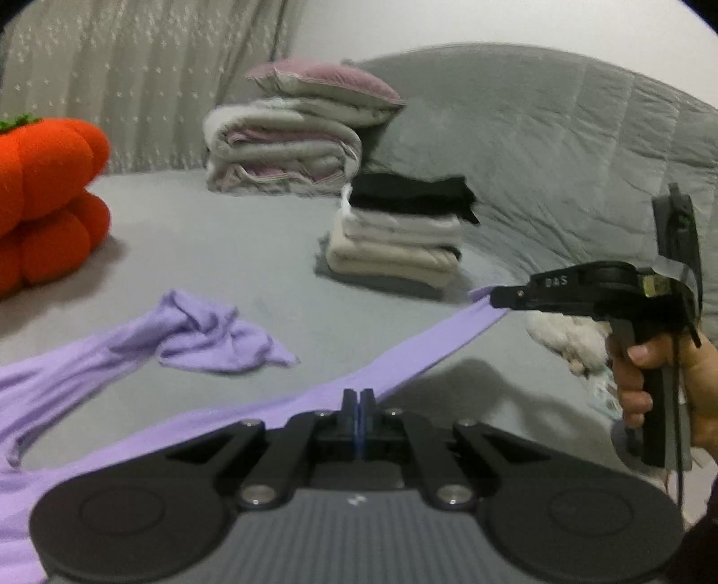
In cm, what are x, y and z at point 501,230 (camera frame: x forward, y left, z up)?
(76.8, -35.7, 21.7)

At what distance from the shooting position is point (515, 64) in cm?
70.1

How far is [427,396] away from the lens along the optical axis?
0.318 metres

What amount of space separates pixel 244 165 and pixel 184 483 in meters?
1.044

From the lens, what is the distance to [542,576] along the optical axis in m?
0.036

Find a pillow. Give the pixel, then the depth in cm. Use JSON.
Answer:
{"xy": [323, 86], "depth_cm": 88.2}

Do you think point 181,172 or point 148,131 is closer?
point 181,172

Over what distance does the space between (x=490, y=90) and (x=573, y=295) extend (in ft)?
3.010

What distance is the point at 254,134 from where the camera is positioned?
874 mm

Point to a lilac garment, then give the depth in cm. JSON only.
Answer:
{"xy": [202, 333], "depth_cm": 31.6}

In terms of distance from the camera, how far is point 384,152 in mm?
1100

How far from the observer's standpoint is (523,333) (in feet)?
1.571

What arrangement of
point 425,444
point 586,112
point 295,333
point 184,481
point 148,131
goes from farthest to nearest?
point 148,131 > point 586,112 > point 295,333 > point 425,444 > point 184,481

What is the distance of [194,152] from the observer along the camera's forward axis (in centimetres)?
195.2

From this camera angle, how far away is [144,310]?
340 millimetres

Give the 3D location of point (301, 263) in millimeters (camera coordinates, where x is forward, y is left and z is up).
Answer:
(543, 93, 88)

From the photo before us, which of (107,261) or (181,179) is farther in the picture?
(181,179)

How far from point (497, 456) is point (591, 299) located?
6.90 inches

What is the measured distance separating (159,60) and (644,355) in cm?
263.0
